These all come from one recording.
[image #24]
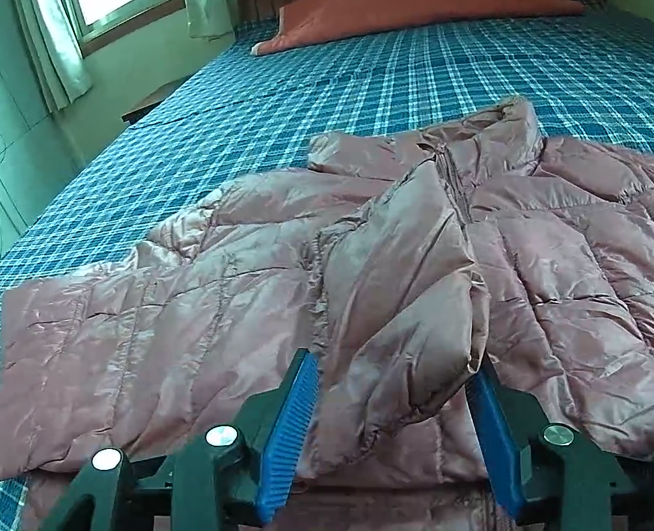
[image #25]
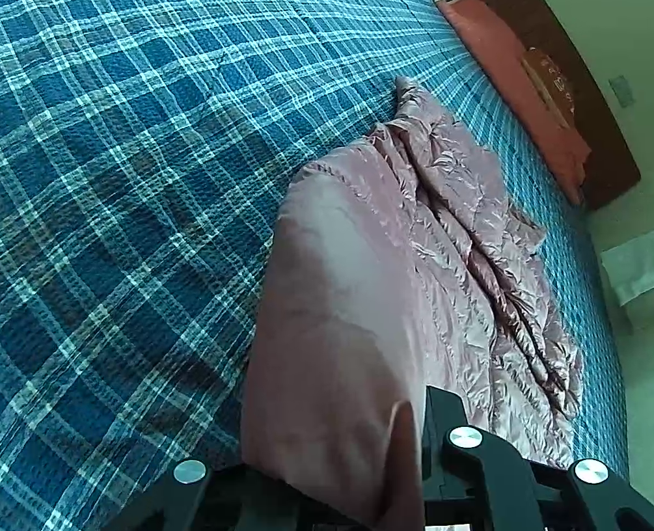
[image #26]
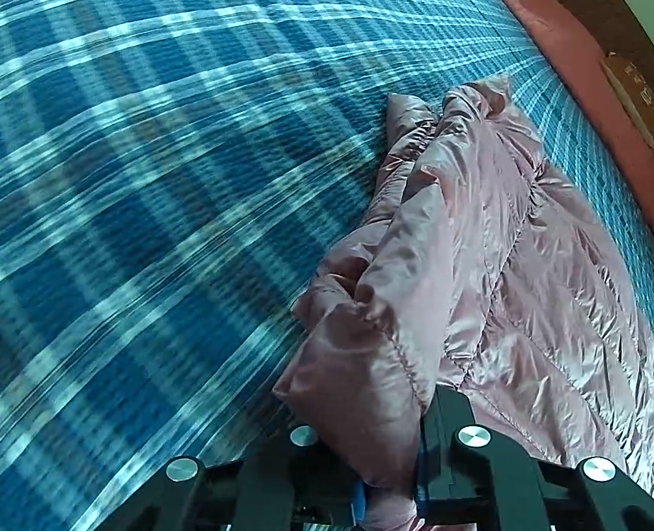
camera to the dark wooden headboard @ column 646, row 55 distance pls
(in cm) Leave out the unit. 103.7
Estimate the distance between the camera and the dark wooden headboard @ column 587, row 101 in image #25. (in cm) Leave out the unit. 150.3
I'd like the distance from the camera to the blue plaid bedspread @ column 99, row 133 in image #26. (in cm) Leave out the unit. 12.2
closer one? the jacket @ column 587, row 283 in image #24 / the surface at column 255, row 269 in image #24 jacket @ column 587, row 283 in image #24
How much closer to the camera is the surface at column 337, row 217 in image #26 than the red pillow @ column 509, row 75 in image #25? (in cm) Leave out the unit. 108.8
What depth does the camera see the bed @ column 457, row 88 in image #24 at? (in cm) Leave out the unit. 48.2
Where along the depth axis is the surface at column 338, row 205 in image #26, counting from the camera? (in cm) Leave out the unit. 18.1
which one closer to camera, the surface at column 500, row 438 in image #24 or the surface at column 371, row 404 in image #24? surface at column 500, row 438 in image #24
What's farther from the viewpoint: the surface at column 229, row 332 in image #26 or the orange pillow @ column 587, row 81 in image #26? orange pillow @ column 587, row 81 in image #26
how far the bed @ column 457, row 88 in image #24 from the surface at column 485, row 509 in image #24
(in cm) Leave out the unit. 50.3
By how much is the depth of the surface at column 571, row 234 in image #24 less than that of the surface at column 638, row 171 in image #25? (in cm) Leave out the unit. 138.0
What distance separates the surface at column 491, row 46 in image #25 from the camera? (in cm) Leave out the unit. 124.7
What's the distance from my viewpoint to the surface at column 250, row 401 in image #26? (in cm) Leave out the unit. 12.4
